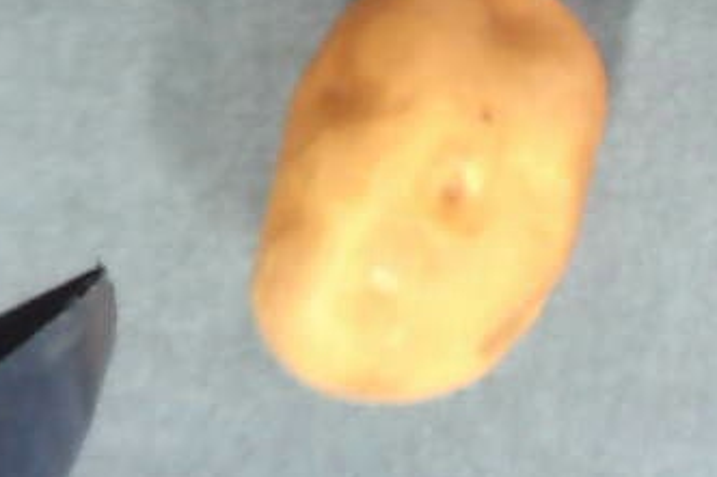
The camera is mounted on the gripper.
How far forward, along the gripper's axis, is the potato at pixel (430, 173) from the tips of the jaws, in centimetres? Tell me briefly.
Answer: Around 4.5 centimeters forward.
